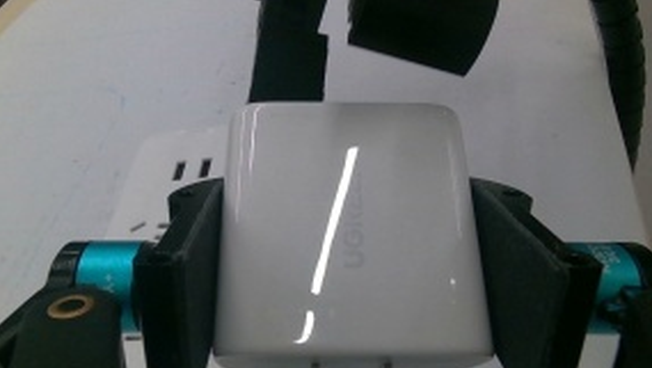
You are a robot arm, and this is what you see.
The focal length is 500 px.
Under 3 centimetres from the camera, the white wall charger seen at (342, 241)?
no
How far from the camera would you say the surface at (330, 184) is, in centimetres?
8.3 centimetres
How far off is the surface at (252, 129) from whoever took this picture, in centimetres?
8.8 centimetres
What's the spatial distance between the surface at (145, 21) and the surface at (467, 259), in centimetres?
42.0 centimetres
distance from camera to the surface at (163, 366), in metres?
0.071 metres
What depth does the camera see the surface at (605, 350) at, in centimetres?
18.4 centimetres
